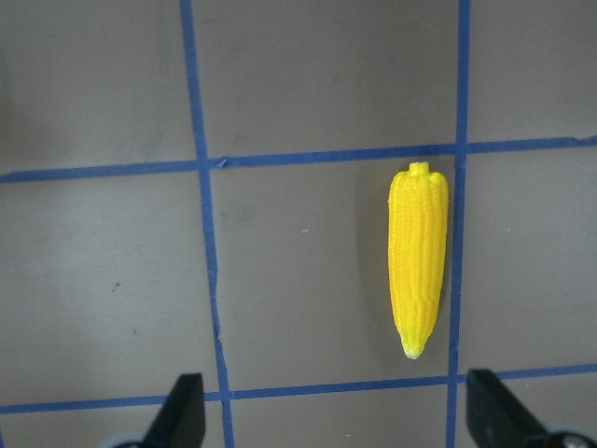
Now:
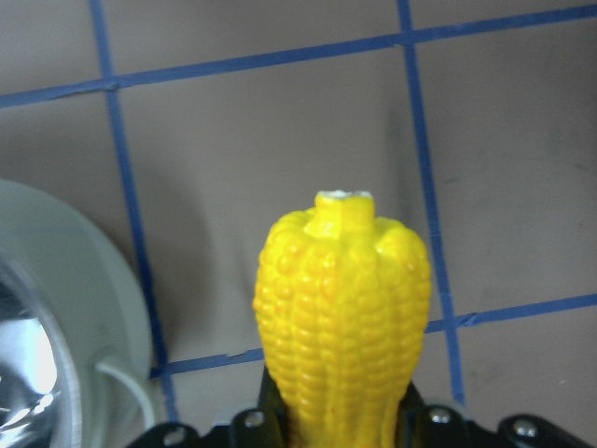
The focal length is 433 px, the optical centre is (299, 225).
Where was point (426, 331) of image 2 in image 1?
[178, 170]
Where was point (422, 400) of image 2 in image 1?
on the gripper
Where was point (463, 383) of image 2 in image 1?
[214, 221]
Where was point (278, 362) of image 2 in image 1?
moved
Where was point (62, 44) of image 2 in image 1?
out of view
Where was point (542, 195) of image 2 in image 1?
[296, 47]
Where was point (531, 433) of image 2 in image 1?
on the gripper
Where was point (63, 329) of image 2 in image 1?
out of view
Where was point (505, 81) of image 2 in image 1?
out of view
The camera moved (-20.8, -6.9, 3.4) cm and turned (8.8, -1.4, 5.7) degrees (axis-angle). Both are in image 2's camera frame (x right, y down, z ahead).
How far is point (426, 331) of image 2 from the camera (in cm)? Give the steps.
Match in image 1: (178, 170)
Lens distortion: small
Corrected for the turn = (178, 170) rotated by (-8.8, 1.4, -5.7) degrees = (188, 248)
Disparity in x = 188 - 426 = -238 px
Pixels from centre = 188 - 299 = -111 px
Depth = (focal length * move right - pixels from centre * move ahead) / disparity = (433 * (-20.8) - (-111) * 3.4) / (-238) = (-9006.4 - (-377.4)) / (-238) = -8629 / (-238) = 36.3 cm
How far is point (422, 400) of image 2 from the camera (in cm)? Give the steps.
Match in image 1: it moves with the camera, so can't triangulate
Depth ~ 12.3 cm
